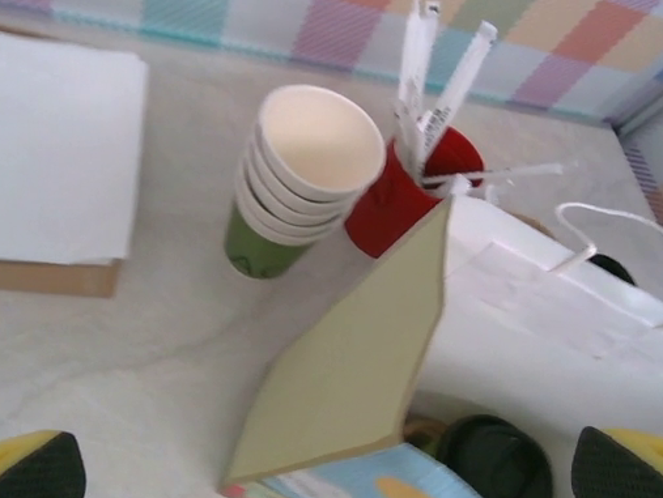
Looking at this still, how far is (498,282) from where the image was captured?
0.841 feet

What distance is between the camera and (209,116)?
0.532 m

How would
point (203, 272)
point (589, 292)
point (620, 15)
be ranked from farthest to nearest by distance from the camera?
point (620, 15)
point (203, 272)
point (589, 292)

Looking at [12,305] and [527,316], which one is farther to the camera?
[12,305]

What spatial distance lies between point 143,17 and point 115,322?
13.64 inches

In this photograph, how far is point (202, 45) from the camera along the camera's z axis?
595 millimetres

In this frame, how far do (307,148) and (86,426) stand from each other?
25.2cm

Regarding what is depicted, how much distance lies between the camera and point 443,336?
0.308 m

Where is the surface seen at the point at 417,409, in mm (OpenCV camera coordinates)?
(69, 128, 405)

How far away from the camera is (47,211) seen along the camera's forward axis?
357 mm

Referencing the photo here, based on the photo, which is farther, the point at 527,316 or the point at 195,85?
the point at 195,85

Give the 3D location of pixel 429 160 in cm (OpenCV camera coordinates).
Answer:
(9.7, -8.8, 51.2)

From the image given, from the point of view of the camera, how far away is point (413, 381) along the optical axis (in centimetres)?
17.1

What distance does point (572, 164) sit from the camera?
0.727 m

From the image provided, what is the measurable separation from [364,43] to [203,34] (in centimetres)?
19.4

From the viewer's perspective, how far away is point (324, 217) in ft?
1.148

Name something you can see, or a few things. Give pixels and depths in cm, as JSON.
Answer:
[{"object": "lid", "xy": [497, 471], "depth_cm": 32.6}, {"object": "bag", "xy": [357, 366], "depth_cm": 22.3}]

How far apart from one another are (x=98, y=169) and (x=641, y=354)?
0.377m
